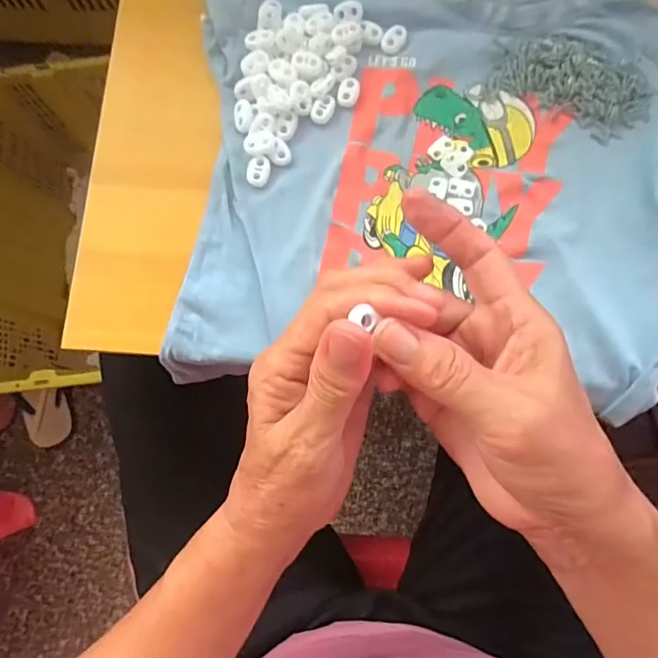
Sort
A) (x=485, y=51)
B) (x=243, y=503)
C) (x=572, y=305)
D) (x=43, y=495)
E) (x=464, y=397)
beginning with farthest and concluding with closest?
(x=43, y=495), (x=485, y=51), (x=572, y=305), (x=243, y=503), (x=464, y=397)

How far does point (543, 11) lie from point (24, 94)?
72.8cm

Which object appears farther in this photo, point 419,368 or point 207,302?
point 207,302

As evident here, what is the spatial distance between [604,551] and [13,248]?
0.810 m

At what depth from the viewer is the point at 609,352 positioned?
1.008 ft

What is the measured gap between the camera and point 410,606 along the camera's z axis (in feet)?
1.317

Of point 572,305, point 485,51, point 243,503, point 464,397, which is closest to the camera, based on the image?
point 464,397

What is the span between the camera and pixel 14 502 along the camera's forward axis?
0.795 meters

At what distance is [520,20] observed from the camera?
35.0cm

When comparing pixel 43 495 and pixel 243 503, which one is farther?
pixel 43 495

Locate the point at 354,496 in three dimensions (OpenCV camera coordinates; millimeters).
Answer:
(43, 285, 808)

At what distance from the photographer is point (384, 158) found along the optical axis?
1.111 feet

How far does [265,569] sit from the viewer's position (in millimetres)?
234

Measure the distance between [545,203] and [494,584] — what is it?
278 mm

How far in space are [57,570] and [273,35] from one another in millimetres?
867

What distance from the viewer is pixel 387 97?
0.346 metres

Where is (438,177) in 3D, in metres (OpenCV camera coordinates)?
(0.077, -0.107, 0.336)

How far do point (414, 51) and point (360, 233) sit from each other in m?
0.146

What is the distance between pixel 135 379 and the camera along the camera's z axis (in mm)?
409

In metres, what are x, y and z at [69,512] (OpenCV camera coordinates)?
(-0.447, 0.317, 0.823)

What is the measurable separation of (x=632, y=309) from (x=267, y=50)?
31.0 centimetres

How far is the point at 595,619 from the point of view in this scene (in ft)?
0.756

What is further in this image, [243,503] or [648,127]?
[648,127]
